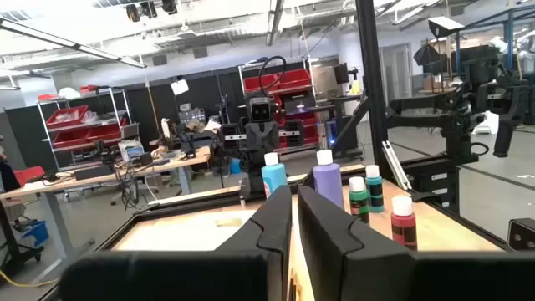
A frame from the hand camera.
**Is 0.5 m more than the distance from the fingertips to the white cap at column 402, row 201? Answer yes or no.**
yes

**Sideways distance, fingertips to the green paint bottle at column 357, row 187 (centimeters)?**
right by 15.6 cm

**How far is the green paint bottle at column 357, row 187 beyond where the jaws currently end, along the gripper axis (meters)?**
0.367 m

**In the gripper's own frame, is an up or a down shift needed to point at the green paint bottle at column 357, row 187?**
down

